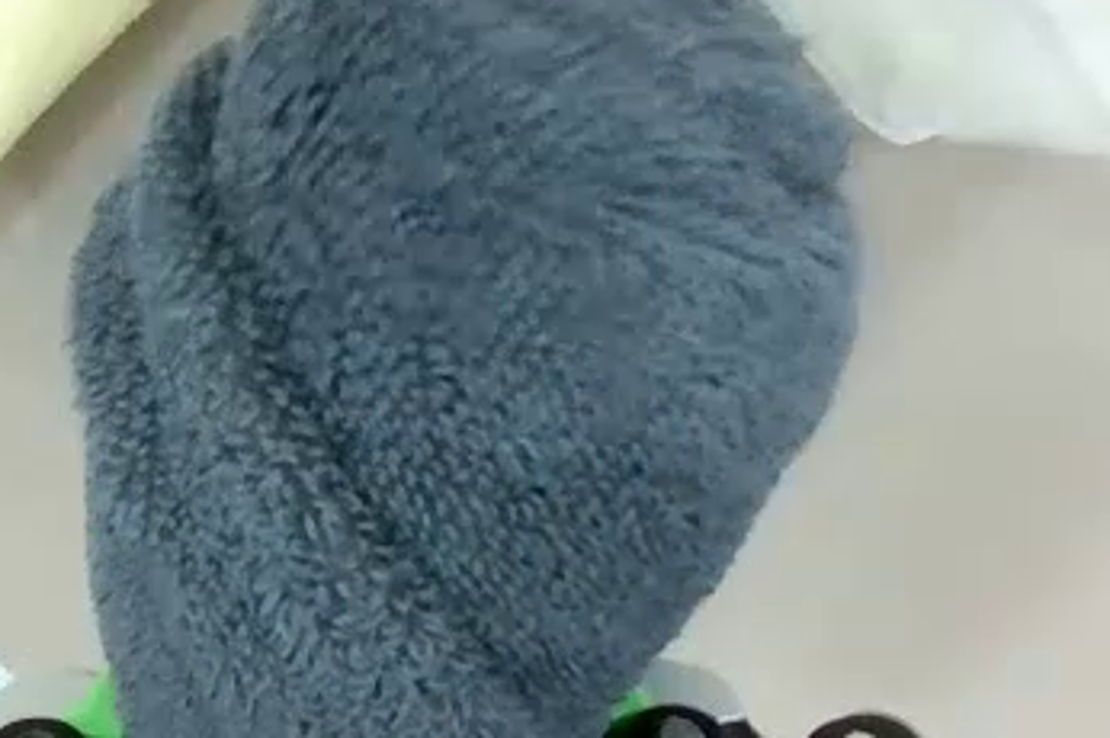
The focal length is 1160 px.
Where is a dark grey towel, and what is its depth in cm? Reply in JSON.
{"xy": [466, 274], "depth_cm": 8.8}
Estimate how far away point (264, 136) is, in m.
0.093
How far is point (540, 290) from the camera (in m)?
0.087
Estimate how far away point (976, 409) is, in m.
0.346
